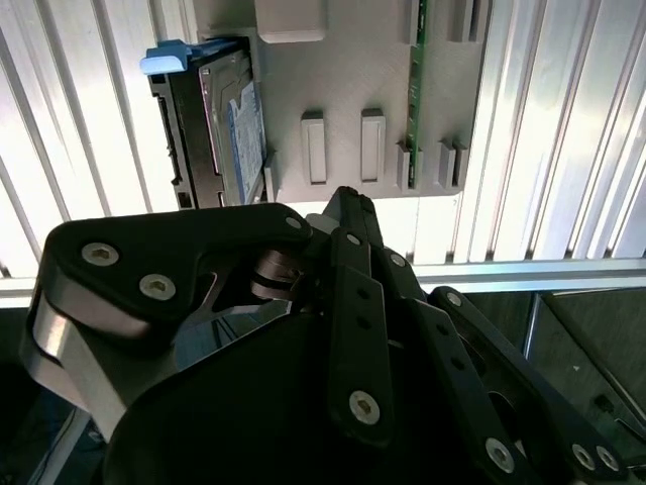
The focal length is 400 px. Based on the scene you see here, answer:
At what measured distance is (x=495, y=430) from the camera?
72 mm

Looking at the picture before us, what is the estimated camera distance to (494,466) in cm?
6.5

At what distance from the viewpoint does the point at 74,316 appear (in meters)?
0.07

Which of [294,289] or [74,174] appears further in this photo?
[74,174]

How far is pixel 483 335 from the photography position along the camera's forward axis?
10.6 cm

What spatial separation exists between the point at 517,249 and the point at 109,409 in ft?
1.27

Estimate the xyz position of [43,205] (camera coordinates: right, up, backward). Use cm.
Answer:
(-24.9, 3.1, -35.4)

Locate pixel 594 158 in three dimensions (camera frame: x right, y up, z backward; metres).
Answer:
(0.233, 0.070, -0.339)

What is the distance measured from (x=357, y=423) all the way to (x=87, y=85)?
1.116 feet

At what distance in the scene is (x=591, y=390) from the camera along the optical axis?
152.5 centimetres

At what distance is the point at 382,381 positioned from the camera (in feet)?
0.24

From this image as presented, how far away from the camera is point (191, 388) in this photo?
65mm

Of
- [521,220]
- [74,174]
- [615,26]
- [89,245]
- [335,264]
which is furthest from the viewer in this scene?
[521,220]

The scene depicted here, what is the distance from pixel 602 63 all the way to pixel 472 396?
335 mm

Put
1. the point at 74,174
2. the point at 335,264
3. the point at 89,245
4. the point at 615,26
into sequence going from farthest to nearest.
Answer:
the point at 74,174, the point at 615,26, the point at 335,264, the point at 89,245

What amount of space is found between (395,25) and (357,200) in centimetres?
19.0

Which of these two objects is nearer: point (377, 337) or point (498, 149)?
point (377, 337)

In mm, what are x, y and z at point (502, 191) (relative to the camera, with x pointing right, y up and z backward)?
(160, 43, -354)

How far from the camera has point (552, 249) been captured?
0.39 metres

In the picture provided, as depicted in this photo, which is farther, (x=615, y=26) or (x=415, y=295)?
(x=615, y=26)

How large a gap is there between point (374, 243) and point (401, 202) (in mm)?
236

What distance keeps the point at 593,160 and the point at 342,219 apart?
1.006 ft

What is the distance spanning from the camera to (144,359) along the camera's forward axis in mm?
74
